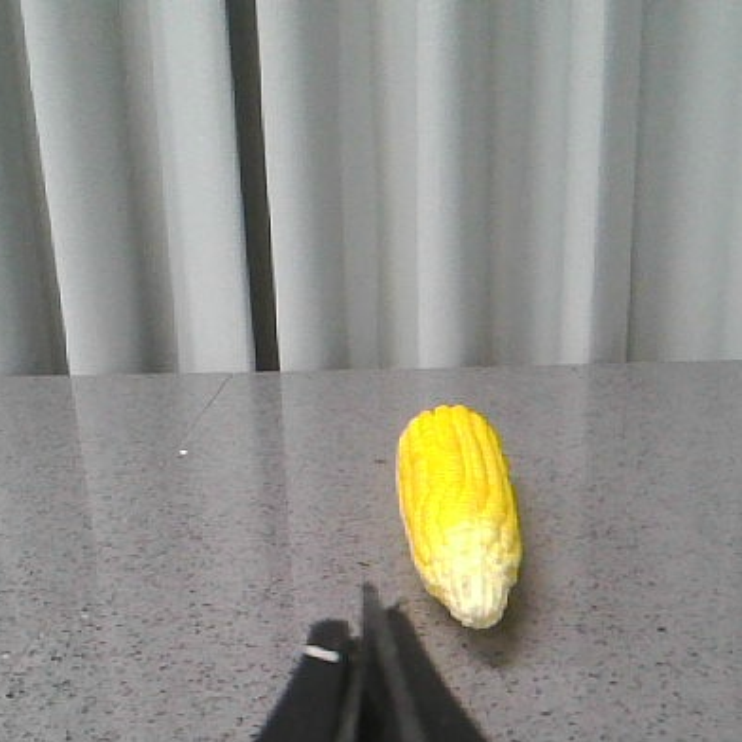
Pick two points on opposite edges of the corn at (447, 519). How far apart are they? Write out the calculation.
Physical span: about 4.6 cm
Edge pixels: (403, 526), (518, 509)
Span in the image = sqrt((518 - 403)^2 + (526 - 509)^2) = 116 px
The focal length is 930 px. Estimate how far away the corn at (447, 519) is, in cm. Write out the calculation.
Depth = focal length * physical span / span in the image = 930 * 4.6 / 116 = 36.9 cm
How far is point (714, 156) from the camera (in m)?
0.699
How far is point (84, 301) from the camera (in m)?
0.759
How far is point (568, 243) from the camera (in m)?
0.714
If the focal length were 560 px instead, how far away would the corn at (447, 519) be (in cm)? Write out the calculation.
Depth = focal length * physical span / span in the image = 560 * 4.6 / 116 = 22.2 cm
